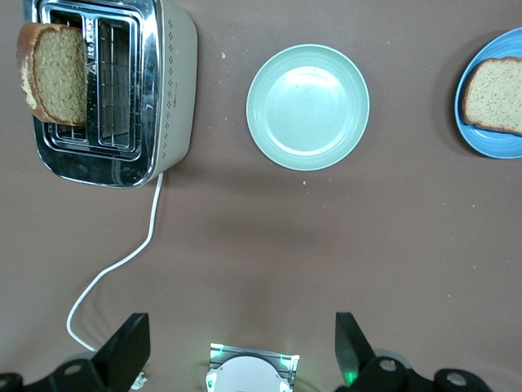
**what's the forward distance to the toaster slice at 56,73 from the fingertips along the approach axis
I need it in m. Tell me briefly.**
0.190 metres.

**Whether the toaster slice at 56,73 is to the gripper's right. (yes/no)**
no

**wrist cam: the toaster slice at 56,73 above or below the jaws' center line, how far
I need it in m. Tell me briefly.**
Should be 0.183 metres up.

